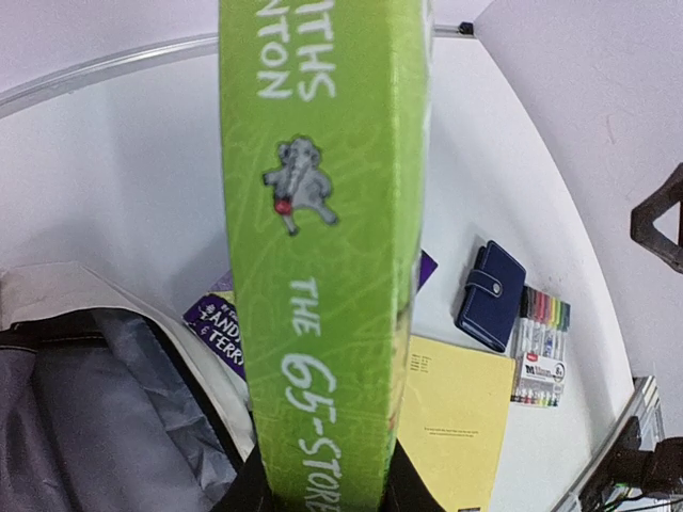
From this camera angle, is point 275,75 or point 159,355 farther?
point 159,355

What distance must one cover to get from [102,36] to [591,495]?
86.5 centimetres

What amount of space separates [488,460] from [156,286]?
36.6 centimetres

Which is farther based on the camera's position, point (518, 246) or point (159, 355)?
point (518, 246)

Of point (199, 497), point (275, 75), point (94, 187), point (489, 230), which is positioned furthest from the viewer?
point (489, 230)

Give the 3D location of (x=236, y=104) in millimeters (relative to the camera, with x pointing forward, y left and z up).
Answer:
(38, 11, 16)

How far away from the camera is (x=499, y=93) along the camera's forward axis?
514 millimetres

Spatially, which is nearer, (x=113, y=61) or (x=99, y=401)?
(x=99, y=401)

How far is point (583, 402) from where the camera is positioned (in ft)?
1.336

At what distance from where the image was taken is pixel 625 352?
1.587 feet

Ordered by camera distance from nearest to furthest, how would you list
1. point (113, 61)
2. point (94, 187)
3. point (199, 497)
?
point (199, 497)
point (94, 187)
point (113, 61)

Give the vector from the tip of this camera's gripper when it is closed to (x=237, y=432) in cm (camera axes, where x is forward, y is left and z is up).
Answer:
(14.4, 7.0, -8.3)

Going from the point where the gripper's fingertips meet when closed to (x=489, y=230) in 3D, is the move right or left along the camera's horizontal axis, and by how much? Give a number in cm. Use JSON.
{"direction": "right", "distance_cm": 19.0}

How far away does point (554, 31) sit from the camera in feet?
1.455

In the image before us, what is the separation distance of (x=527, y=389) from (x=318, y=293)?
0.422 metres

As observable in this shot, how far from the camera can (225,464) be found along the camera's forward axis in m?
0.224

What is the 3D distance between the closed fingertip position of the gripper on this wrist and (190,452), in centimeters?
19.2

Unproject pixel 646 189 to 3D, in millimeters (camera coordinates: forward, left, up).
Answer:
(408, -481, 92)

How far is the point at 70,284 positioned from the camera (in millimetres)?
217

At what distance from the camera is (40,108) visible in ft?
0.874

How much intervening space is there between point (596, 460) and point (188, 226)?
63.1 cm

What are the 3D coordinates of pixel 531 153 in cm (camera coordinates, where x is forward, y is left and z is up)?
(49.8, -31.3, 15.1)

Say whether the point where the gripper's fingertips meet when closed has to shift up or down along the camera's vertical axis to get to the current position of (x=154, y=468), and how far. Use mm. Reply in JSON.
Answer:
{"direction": "down", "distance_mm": 111}

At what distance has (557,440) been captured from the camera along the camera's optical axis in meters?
0.374

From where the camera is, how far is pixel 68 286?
216 millimetres

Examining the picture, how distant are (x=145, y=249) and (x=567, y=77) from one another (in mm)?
636

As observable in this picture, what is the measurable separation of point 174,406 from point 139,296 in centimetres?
9.4
